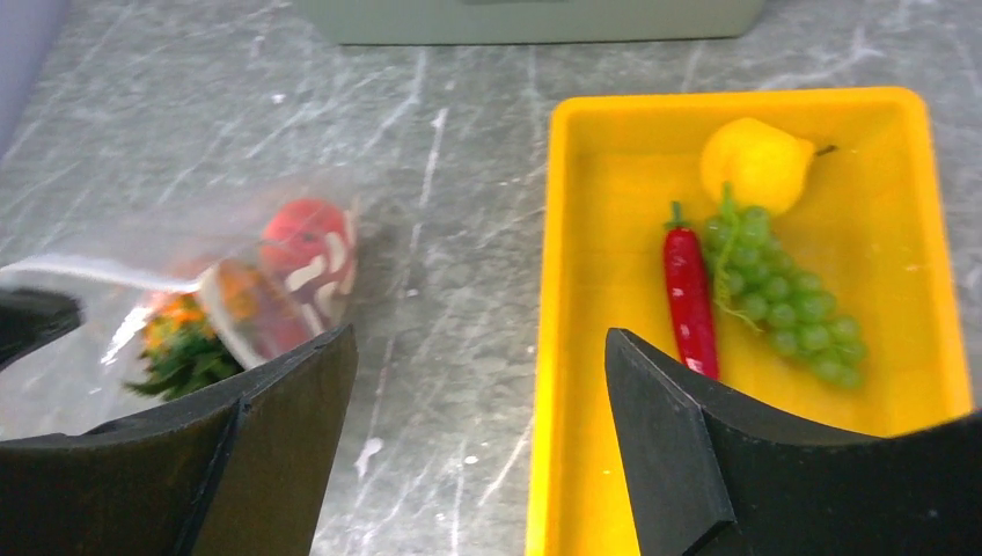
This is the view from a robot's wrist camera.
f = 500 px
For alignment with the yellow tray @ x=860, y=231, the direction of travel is right.
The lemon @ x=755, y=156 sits 13.1in from the camera.
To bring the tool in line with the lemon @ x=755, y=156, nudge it right.
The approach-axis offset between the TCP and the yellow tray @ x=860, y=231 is 7.2in.
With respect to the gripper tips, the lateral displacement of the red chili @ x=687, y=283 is 5.4in to the right.
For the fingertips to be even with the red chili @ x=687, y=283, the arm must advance 5.7in.
